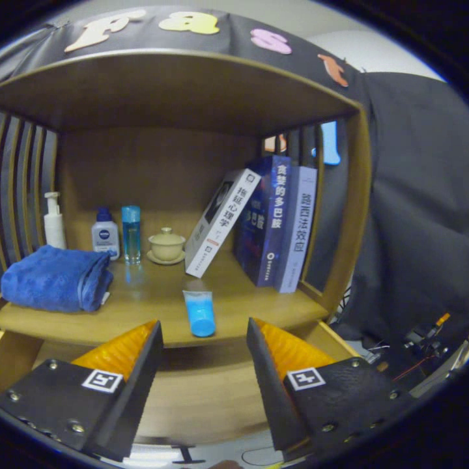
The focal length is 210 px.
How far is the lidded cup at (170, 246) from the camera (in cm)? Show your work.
True size: about 7.4 cm
Opposite edges: (149, 245), (183, 247)
Size in the image = sqrt((183 - 149)^2 + (247 - 245)^2) = 34 px
Depth = focal length * true size / size in the image = 210 * 7.4 / 34 = 45.7 cm
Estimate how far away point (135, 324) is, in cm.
25.4
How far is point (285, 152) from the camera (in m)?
0.40
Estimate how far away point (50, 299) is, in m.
0.22
